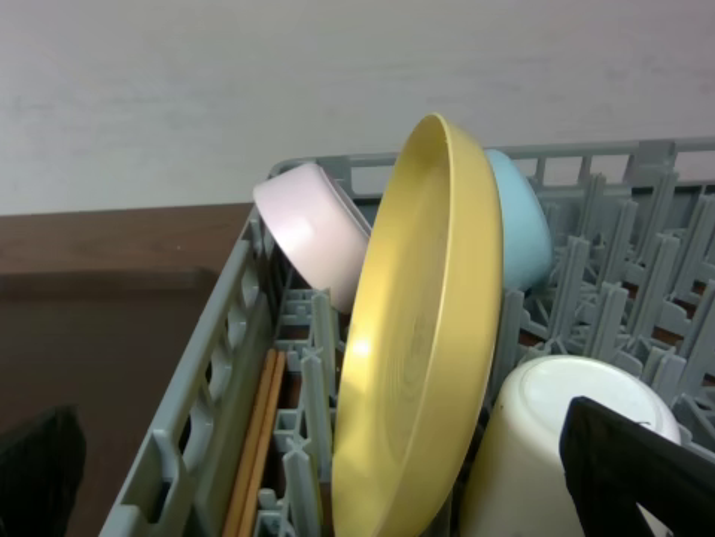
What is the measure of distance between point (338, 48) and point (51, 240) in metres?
0.405

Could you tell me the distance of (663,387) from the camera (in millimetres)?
231

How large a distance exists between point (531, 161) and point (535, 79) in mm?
134

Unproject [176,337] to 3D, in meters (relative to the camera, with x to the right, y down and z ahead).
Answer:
(-0.149, 0.057, 0.385)

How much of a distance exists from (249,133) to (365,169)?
0.570 feet

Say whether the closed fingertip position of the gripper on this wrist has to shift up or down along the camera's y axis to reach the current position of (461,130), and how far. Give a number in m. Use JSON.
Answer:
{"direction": "up", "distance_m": 0.083}

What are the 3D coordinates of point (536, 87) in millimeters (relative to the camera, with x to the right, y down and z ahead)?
(195, -198, 546)

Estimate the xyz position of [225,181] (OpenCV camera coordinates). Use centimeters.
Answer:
(-16.7, -11.0, 59.6)

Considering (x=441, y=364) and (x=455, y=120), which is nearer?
(x=441, y=364)

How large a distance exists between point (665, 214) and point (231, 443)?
0.421m

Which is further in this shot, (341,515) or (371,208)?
(371,208)

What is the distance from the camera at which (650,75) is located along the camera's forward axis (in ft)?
1.785

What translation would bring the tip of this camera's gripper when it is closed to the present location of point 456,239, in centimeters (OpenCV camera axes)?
(3.7, -4.3, 4.5)

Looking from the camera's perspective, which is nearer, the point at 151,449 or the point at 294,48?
the point at 151,449

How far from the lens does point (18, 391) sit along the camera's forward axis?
1.109 ft

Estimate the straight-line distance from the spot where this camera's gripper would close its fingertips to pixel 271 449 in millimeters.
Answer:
209

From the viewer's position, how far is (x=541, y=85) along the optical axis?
54.6cm

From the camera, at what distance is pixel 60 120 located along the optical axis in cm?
55.8

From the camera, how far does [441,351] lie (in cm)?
13.2

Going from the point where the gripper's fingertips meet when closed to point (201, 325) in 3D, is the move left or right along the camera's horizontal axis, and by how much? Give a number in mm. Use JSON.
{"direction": "left", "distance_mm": 71}

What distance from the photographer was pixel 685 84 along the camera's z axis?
21.61 inches

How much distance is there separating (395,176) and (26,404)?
0.305m

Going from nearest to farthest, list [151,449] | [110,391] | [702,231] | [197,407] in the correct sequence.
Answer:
1. [151,449]
2. [197,407]
3. [110,391]
4. [702,231]

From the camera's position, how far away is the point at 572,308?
34.6 cm

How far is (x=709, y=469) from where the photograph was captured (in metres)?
0.069

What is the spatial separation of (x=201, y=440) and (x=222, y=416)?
0.070 ft

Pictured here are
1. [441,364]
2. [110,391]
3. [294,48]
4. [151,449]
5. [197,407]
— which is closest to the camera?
[441,364]
